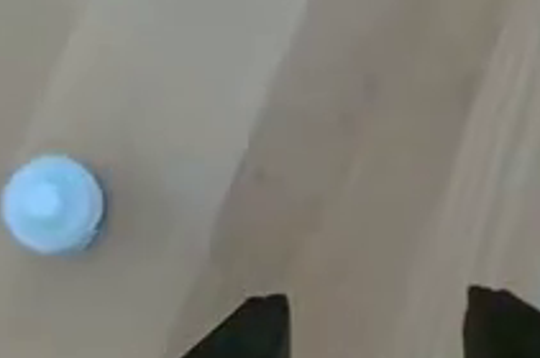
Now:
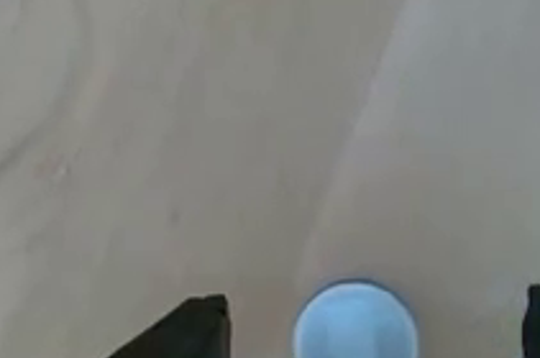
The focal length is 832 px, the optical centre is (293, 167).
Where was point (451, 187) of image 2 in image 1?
[145, 92]
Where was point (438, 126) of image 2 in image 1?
[136, 42]
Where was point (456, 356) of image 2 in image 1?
[146, 227]
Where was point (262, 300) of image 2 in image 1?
out of view
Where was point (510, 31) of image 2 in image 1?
out of view
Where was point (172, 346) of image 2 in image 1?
on the gripper
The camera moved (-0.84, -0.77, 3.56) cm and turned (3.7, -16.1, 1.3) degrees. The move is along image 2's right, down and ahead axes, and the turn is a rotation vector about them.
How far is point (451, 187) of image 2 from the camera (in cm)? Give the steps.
Same point in image 1: (145, 92)
Lens distortion: small
Corrected for the turn = (145, 92) rotated by (-3.7, 16.1, -1.3) degrees = (380, 147)
Shift in x = 380 - 451 = -71 px
Pixels from centre = 380 - 293 = 87 px
Depth = (focal length * move right - pixels from centre * move ahead) / shift = (832 * (-0.84) - 87 * 3.56) / (-71) = (-698.88 - 309.72) / (-71) = -1008.6 / (-71) = 14.2 cm
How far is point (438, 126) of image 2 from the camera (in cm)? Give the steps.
Same point in image 1: (136, 42)
Lens distortion: small
Corrected for the turn = (136, 42) rotated by (-3.7, 16.1, -1.3) degrees = (370, 99)
Shift in x = 370 - 438 = -68 px
Pixels from centre = 370 - 293 = 77 px
Depth = (focal length * move right - pixels from centre * move ahead) / shift = (832 * (-0.84) - 77 * 3.56) / (-68) = (-698.88 - 274.12) / (-68) = -973 / (-68) = 14.3 cm
